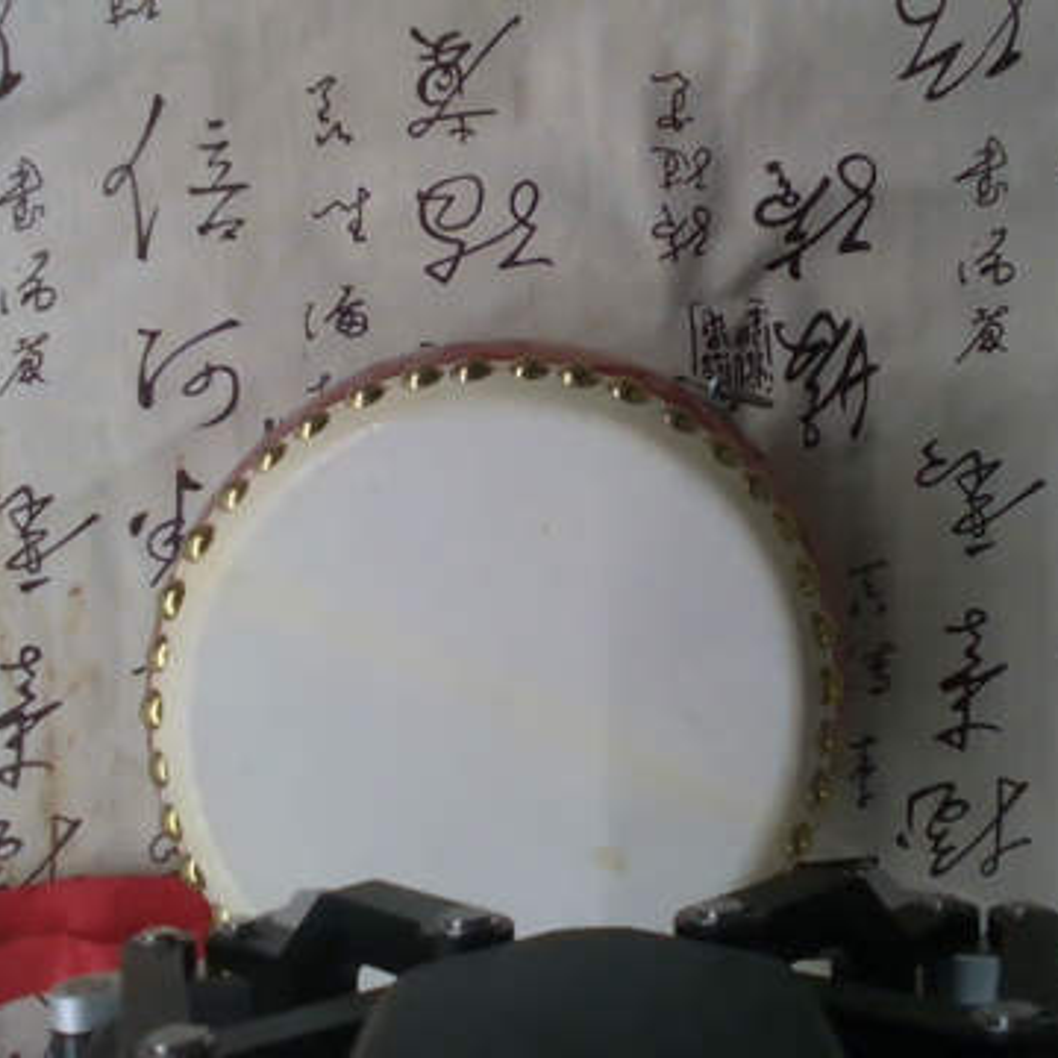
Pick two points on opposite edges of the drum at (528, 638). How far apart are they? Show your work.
Physical span ≈ 15.5 cm
Edges: (158, 621), (836, 653)
Span in pixels = sqrt((836 - 158)^2 + (653 - 621)^2) = 679 px
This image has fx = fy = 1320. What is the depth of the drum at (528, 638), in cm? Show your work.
Distance = focal length * physical span / span in pixels = 1320 * 15.5 / 679 = 30.1 cm
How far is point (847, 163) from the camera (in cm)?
40.2
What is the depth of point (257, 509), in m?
0.298
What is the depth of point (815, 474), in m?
0.408
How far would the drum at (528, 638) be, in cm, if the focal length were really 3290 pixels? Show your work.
Distance = focal length * physical span / span in pixels = 3290 * 15.5 / 679 = 75.1 cm
